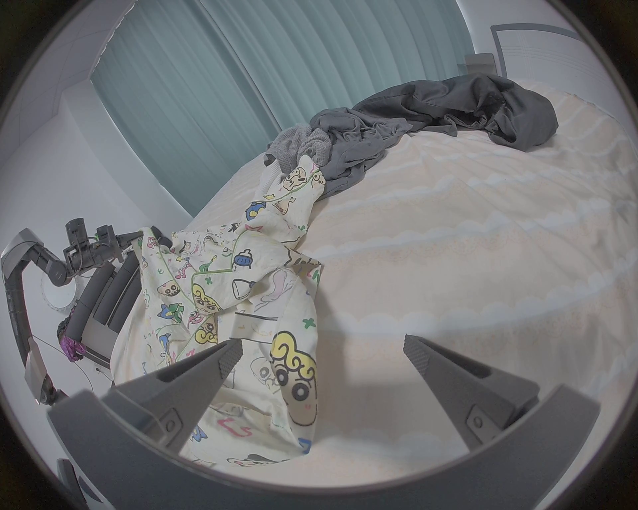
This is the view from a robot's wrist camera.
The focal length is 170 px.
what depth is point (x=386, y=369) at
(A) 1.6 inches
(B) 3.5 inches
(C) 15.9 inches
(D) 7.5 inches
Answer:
B
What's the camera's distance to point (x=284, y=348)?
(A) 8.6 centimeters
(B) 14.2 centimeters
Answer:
A
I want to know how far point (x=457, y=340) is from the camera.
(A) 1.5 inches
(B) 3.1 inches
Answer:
B
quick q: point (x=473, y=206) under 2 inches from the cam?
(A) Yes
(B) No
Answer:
B
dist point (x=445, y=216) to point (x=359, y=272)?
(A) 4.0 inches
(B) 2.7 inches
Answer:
A
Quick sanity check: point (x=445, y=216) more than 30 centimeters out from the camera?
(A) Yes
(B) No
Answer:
B
